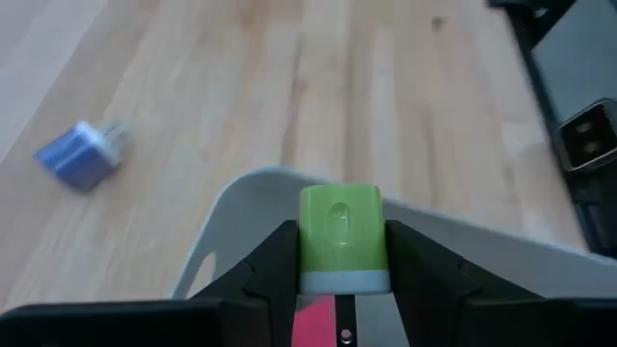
the small green-and-white block near (341, 239) distance to camera: 3.6 inches
nearer the camera, pixel (437, 200) or pixel (522, 116): pixel (437, 200)
closest to lens, pixel (285, 24) or pixel (517, 153): pixel (517, 153)
est. distance the small green-and-white block near (341, 239) to pixel (522, 116): 11.3 inches
depth reading for pixel (537, 137): 11.0 inches
camera-to-pixel (558, 94) distance: 12.4 inches
pixel (538, 136) depth value: 11.1 inches
pixel (517, 153) → pixel (538, 136) length: 1.4 inches
